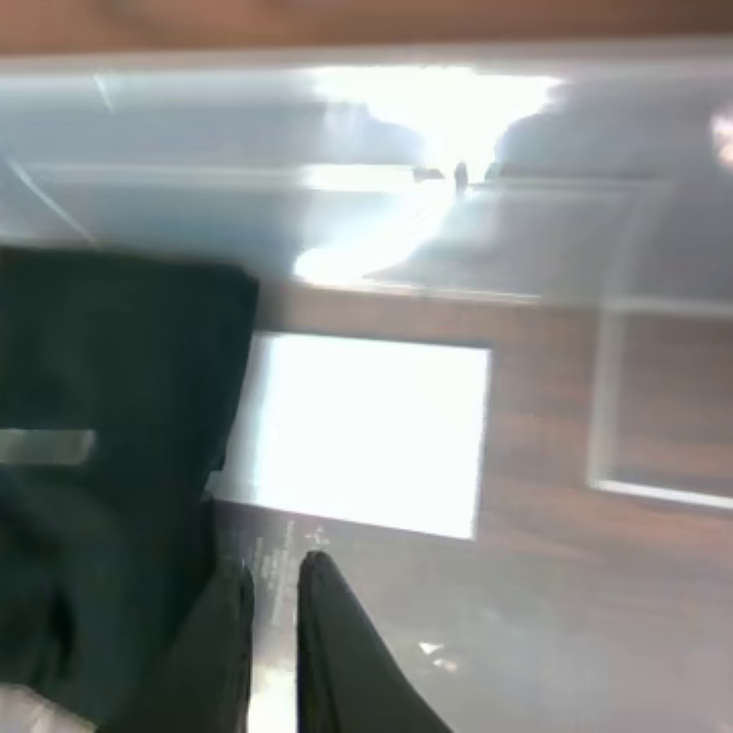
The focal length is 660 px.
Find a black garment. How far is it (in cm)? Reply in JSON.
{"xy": [51, 569], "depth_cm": 24.1}
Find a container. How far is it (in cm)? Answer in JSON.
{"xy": [581, 243], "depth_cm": 21.0}
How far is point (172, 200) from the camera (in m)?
0.222
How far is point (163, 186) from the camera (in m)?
0.213
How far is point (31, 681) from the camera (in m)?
0.242
